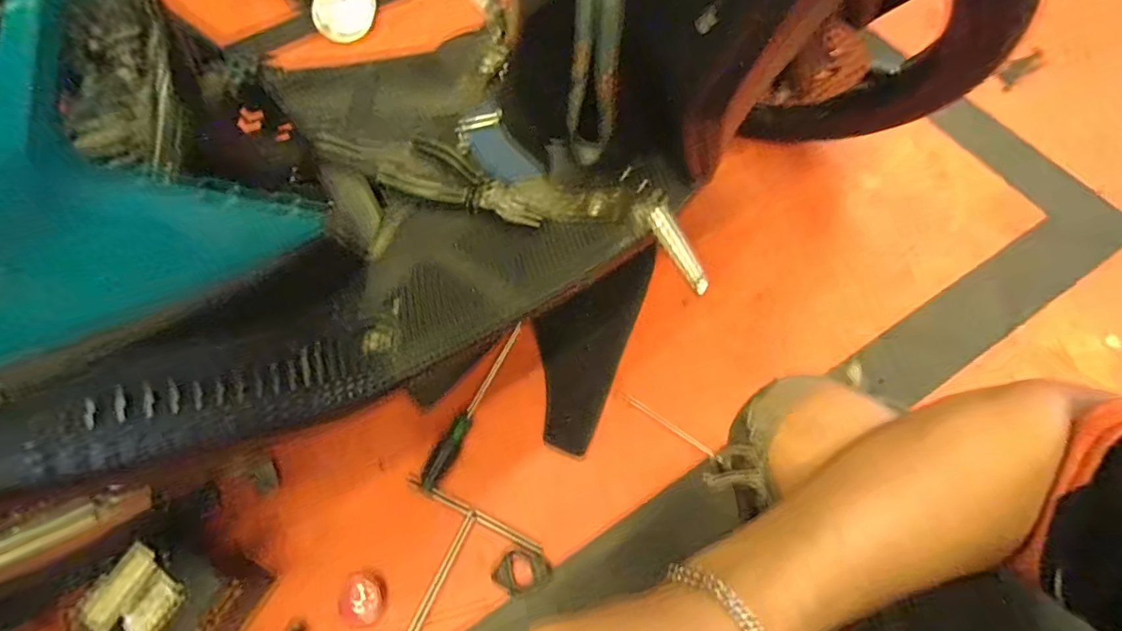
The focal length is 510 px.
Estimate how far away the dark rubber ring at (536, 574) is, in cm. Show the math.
Edge pixels: (540, 553), (507, 592)
Real size ≈ 6.4 cm
Size in the image = √((540 - 507)² + (592 - 553)²) = 51 px
Distance from the camera = focal length · real size / size in the image = 510 · 6.4 / 51 = 64.0 cm
